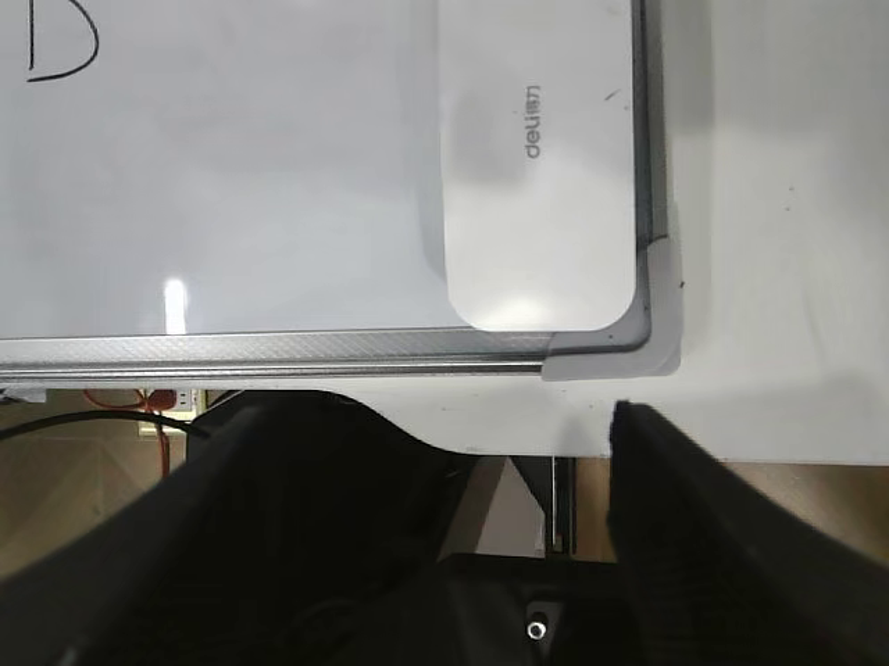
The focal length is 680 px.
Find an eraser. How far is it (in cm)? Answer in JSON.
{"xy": [542, 182], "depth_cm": 21.6}
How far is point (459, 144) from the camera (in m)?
0.221
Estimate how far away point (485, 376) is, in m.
0.267
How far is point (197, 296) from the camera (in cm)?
27.7
